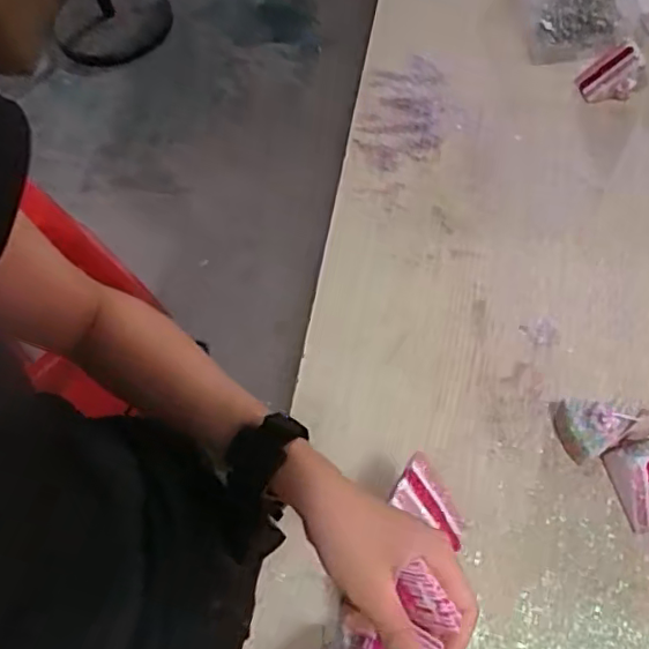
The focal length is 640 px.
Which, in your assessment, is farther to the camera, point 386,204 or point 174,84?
point 174,84

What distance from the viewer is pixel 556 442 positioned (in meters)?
0.672

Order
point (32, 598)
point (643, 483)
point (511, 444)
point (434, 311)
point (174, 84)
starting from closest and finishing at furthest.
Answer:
1. point (32, 598)
2. point (643, 483)
3. point (511, 444)
4. point (434, 311)
5. point (174, 84)

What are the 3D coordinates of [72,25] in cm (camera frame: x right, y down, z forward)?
(-81.0, -96.8, 216.9)

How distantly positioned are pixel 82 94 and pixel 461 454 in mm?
1878

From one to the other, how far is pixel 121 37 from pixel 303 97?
0.704m

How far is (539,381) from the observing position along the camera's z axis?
70.3 centimetres

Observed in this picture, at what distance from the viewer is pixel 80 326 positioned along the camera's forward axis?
0.409m

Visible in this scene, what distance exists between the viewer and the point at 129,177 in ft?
6.026

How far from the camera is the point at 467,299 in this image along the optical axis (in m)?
0.755

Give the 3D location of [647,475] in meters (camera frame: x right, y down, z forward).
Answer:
(0.316, 0.148, 0.598)

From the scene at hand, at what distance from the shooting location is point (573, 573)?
0.617 metres

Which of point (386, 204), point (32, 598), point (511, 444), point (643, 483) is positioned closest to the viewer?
point (32, 598)

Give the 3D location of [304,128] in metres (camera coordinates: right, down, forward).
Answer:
(-0.055, -0.573, 1.892)

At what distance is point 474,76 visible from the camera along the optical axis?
0.924 m

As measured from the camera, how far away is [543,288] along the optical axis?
0.759 metres

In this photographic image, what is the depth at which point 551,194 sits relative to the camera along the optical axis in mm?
819

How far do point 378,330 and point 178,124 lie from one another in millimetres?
1481

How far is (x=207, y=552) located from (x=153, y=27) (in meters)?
2.104

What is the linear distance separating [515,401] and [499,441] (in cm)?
5.0

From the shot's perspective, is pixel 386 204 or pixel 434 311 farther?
pixel 386 204

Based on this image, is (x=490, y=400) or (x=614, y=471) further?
(x=490, y=400)

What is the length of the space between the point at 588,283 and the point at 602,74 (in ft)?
1.033
